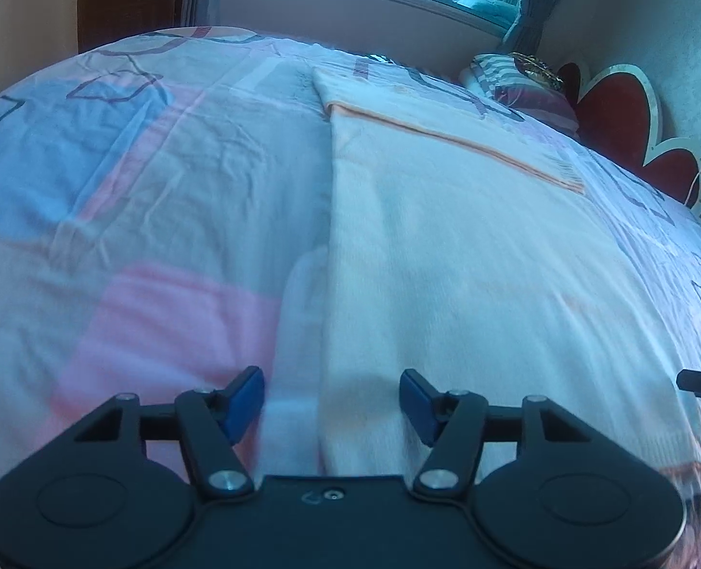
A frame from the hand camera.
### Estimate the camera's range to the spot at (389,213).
24.6 cm

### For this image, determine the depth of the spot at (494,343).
19.3 cm

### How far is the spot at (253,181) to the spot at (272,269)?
8.5 cm

